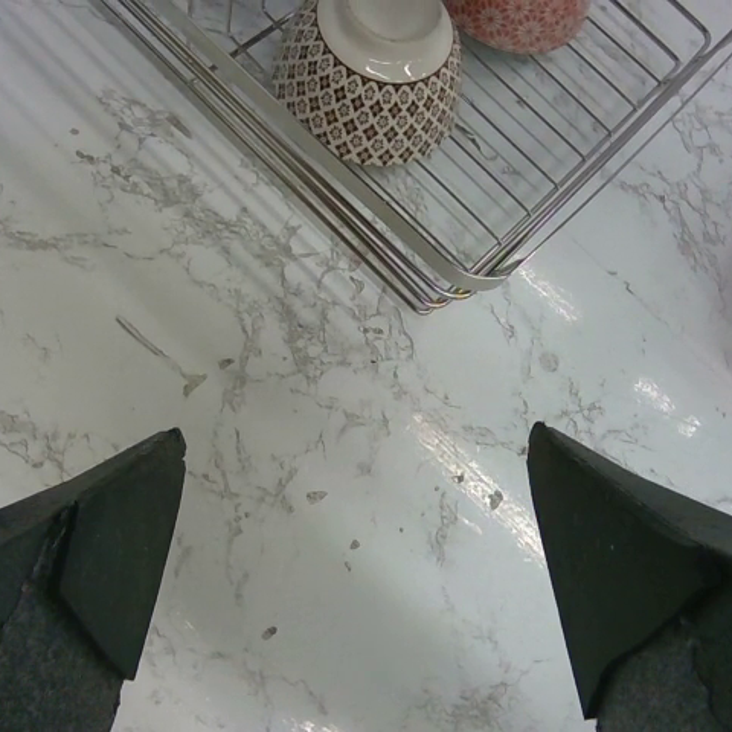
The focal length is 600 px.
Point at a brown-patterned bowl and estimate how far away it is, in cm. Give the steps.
Pixel: (374, 122)
Edges: (275, 68), (457, 108)
Apparent size = sqrt((457 - 275)^2 + (108 - 68)^2) = 186 px
True size: about 10.6 cm
Distance = focal length * true size / apparent size = 600 * 10.6 / 186 = 34.2 cm
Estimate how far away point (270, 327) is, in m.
0.347
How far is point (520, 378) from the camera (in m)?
0.366
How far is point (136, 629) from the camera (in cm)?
11.8
